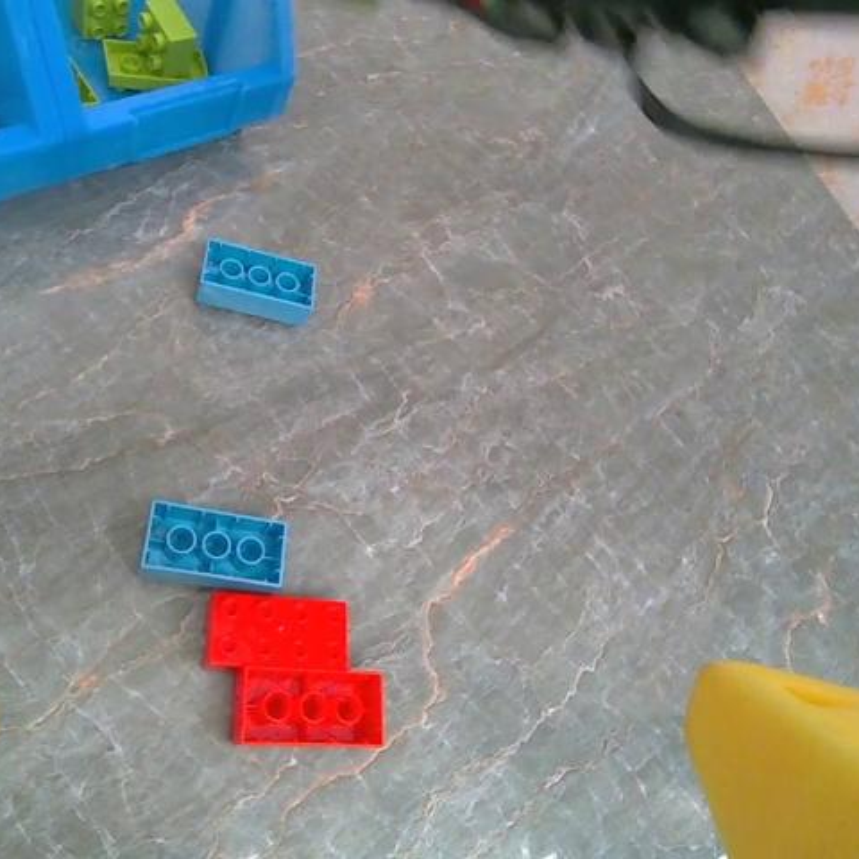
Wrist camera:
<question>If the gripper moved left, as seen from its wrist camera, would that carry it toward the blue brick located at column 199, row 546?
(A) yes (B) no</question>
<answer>A</answer>
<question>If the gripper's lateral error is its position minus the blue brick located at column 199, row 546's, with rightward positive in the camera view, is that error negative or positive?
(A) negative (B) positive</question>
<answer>B</answer>
